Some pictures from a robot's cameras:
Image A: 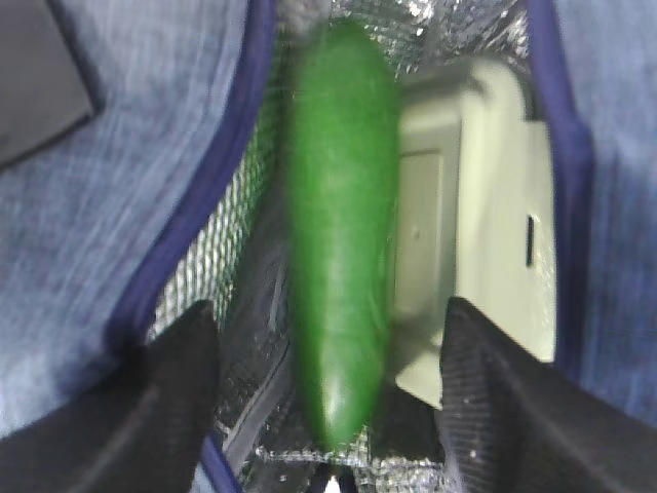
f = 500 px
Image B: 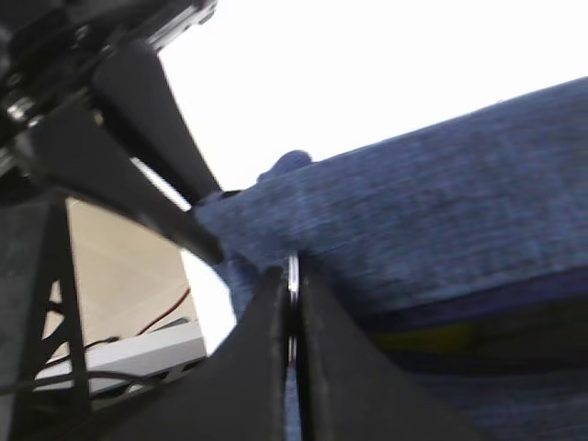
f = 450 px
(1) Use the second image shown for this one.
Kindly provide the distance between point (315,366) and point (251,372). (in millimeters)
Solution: Roughly 11 mm
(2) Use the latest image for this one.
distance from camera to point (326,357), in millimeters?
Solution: Roughly 76 mm
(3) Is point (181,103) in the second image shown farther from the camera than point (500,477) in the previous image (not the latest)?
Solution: Yes
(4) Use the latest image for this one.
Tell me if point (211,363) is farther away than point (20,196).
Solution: No
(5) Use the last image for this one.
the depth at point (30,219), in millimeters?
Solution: Roughly 455 mm
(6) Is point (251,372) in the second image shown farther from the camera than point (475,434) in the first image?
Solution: No
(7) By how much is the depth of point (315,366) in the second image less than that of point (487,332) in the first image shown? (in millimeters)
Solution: 22 mm
